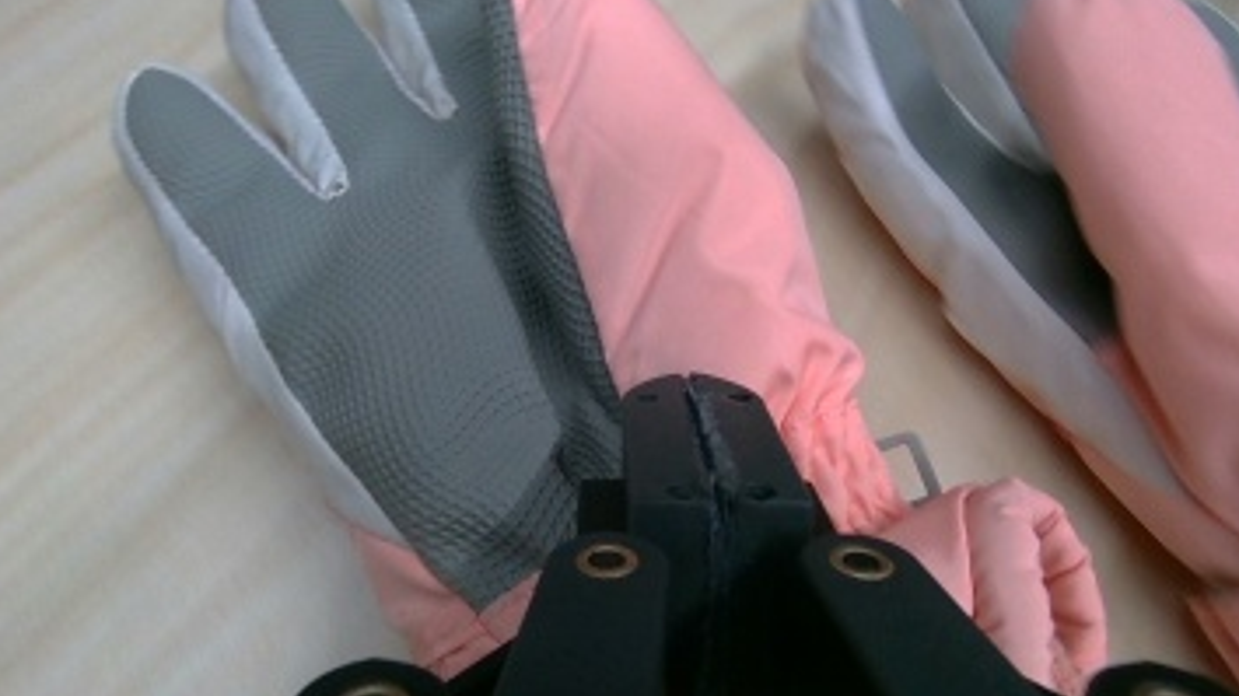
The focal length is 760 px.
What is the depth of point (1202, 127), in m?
0.136
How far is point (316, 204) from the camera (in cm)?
15.5
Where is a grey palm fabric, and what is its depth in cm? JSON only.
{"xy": [376, 257], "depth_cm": 14.5}
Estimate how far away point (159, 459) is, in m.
0.138
